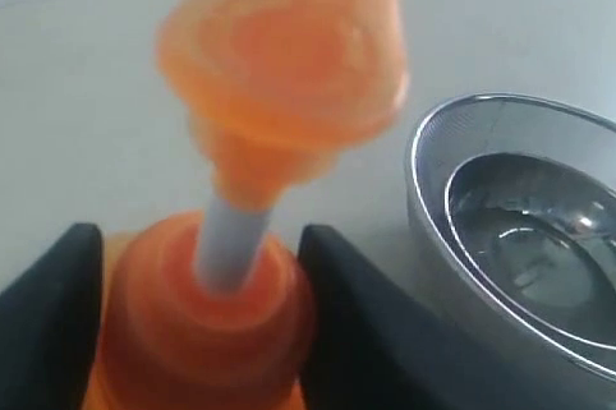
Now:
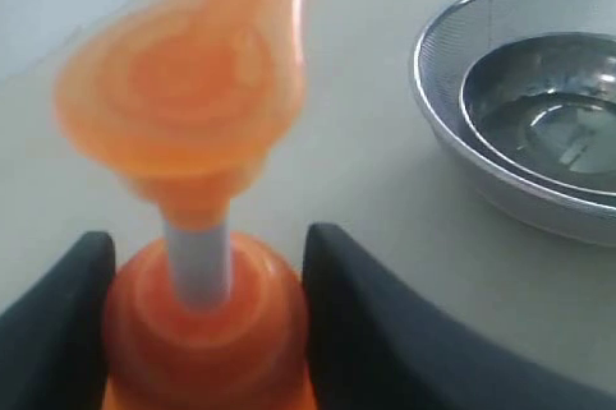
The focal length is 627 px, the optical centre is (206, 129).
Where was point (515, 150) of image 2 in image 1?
[477, 253]
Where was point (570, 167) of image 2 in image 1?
[521, 290]
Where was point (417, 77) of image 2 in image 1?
[413, 151]
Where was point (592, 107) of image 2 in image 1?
[560, 242]
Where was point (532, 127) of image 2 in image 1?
[499, 238]
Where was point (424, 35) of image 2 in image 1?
[433, 115]
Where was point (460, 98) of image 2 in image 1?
[446, 186]
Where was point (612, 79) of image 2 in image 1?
[589, 224]
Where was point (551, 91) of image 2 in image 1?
[526, 212]
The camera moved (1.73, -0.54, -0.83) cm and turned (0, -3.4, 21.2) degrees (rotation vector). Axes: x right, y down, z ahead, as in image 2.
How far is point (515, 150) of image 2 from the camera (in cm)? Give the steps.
Same point in image 1: (477, 253)
Lens distortion: small
Corrected for the turn = (477, 253) rotated by (0, 3.4, -21.2) degrees = (549, 140)
Parallax in x = 549 - 515 = 34 px
Pixels from centre = 549 - 206 = 343 px
Depth = (focal length * move right - pixels from centre * move ahead) / parallax = (627 * 1.73 - 343 * (-0.83)) / 34 = (1084.71 - (-284.69)) / 34 = 1369.4 / 34 = 40.3 cm
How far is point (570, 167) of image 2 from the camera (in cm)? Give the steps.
Same point in image 1: (521, 290)
Lens distortion: small
Corrected for the turn = (521, 290) rotated by (0, 3.4, -21.2) degrees = (607, 159)
Parallax in x = 607 - 570 = 37 px
Pixels from centre = 607 - 206 = 401 px
Depth = (focal length * move right - pixels from centre * move ahead) / parallax = (627 * 1.73 - 401 * (-0.83)) / 37 = (1084.71 - (-332.83)) / 37 = 1417.54 / 37 = 38.3 cm
